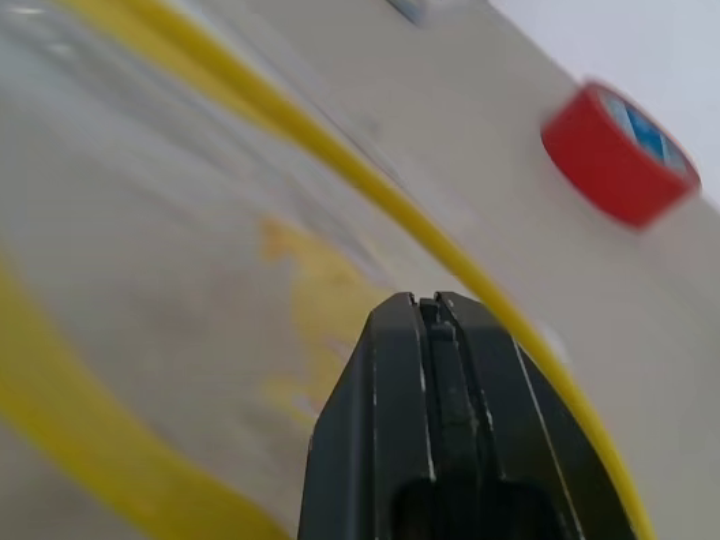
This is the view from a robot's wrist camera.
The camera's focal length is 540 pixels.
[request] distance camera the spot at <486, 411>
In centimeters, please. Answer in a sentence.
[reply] The range from the camera to the spot at <486, 411> is 6.4 cm.
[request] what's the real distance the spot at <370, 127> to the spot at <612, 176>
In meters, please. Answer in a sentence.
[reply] The distance separating the spot at <370, 127> and the spot at <612, 176> is roughly 0.186 m.
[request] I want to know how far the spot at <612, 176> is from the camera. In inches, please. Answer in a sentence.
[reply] In camera coordinates, the spot at <612, 176> has a depth of 14.1 in.
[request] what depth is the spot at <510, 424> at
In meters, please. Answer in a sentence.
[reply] Relative to the camera, the spot at <510, 424> sits at a depth of 0.063 m.
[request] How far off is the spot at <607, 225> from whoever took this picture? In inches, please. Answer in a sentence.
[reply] The spot at <607, 225> appears at a camera distance of 14.2 in.
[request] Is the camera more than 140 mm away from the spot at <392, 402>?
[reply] Nope
